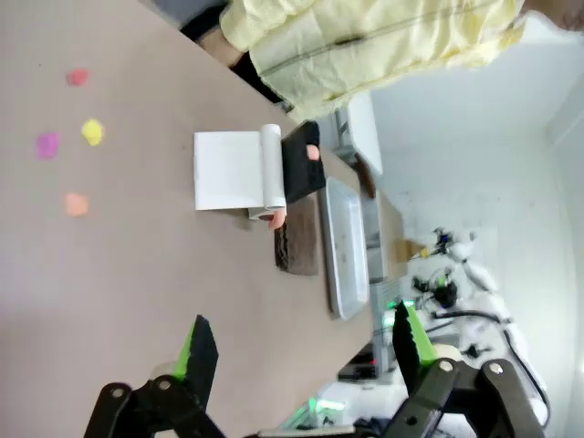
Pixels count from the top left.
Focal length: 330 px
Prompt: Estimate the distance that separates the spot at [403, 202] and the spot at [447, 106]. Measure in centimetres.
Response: about 134.3 centimetres

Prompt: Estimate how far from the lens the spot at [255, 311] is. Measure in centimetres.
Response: about 48.8 centimetres

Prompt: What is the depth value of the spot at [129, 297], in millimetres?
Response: about 288 millimetres

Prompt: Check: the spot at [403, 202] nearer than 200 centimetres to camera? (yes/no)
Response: no

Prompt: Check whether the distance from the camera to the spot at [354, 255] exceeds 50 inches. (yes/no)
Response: no

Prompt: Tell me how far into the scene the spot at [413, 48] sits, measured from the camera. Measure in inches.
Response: about 22.7 inches

